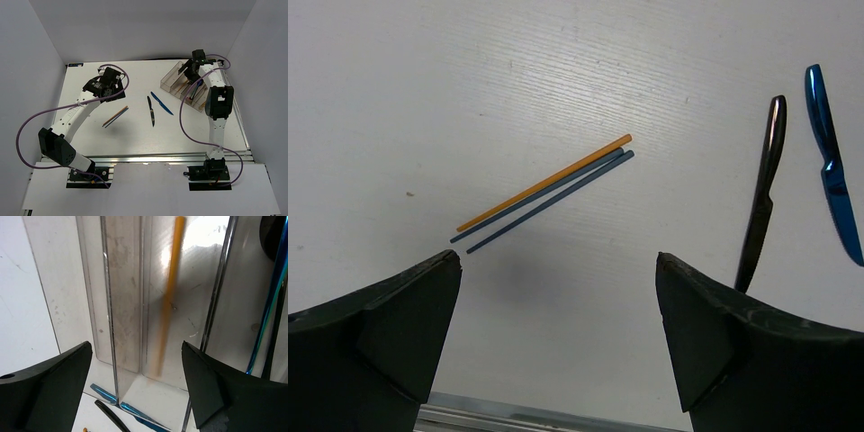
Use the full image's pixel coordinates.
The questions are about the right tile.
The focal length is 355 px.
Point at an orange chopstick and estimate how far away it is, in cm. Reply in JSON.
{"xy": [544, 182], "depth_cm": 33.8}
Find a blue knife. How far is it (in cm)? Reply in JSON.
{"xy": [833, 170], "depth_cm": 34.8}
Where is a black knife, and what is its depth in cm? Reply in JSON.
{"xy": [762, 207], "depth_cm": 35.2}
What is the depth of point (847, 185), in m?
0.355
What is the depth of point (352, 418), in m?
0.080
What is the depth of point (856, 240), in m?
0.364
